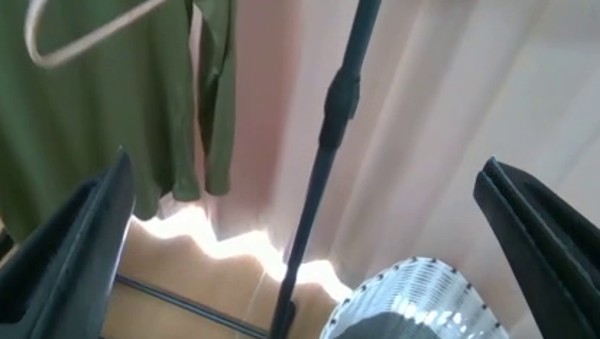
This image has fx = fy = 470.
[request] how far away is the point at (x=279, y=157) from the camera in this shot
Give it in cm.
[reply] 98.0 centimeters
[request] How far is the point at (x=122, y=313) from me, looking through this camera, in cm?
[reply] 104.9 centimeters
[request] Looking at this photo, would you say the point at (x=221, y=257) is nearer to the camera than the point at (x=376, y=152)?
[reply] no
